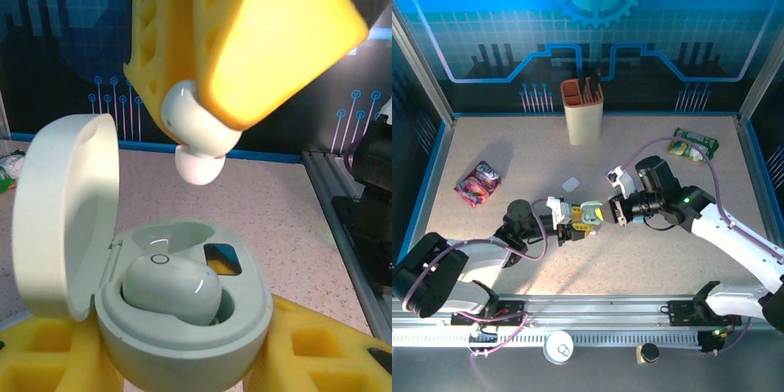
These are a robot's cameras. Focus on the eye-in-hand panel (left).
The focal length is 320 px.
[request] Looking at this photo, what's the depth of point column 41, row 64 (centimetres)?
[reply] 69 centimetres
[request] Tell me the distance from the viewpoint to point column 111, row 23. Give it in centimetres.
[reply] 63 centimetres
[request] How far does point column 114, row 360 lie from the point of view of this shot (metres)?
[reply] 0.06 metres
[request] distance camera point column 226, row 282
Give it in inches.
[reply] 3 inches
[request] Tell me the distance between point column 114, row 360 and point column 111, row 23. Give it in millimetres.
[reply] 702 millimetres
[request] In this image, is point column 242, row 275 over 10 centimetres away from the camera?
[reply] No
